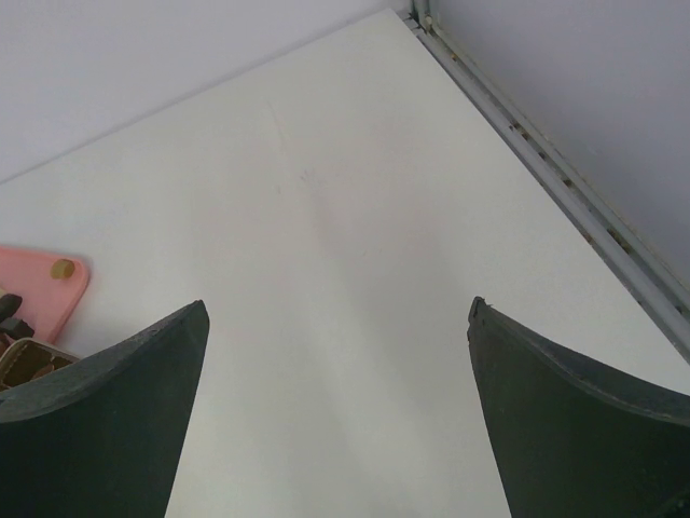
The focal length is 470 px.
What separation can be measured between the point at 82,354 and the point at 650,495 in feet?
1.75

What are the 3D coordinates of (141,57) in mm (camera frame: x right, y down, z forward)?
(-277, -274, 626)

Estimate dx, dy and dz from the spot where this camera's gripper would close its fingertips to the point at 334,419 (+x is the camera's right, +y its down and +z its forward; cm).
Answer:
(-0.6, 11.6, 23.5)

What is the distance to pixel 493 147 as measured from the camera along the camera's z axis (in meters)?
0.49

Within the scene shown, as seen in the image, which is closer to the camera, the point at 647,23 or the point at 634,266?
the point at 647,23

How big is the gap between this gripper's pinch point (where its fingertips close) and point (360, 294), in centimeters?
29.2

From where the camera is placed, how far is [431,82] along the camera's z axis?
571 mm

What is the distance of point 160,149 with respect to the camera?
0.64 m

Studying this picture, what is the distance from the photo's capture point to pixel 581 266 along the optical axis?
40.2 centimetres

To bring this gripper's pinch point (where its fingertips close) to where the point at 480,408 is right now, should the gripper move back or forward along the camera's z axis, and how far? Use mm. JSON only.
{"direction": "forward", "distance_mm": 212}

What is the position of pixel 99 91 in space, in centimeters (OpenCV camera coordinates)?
(-34.3, -23.4, 64.1)

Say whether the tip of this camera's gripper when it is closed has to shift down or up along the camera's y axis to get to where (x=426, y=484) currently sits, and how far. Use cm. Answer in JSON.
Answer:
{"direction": "down", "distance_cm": 15.0}

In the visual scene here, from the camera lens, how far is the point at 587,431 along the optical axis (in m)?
0.08

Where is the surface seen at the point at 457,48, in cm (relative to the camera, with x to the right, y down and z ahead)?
(15.4, -28.9, 63.6)

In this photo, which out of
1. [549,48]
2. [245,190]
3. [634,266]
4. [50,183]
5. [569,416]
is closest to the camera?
[569,416]

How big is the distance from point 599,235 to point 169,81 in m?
0.59

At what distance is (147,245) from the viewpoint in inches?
21.47

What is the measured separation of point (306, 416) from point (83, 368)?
1.054 ft

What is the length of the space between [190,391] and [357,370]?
283 mm

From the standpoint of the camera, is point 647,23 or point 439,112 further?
point 439,112

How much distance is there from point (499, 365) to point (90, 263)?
556mm

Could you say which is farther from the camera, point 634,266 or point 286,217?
point 286,217

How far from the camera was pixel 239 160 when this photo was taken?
22.91 inches

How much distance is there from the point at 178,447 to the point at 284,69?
0.63 metres

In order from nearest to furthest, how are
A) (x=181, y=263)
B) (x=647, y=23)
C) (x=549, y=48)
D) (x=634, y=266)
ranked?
(x=647, y=23)
(x=634, y=266)
(x=549, y=48)
(x=181, y=263)

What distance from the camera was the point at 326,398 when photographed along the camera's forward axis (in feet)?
1.30

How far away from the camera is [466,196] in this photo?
47.0cm
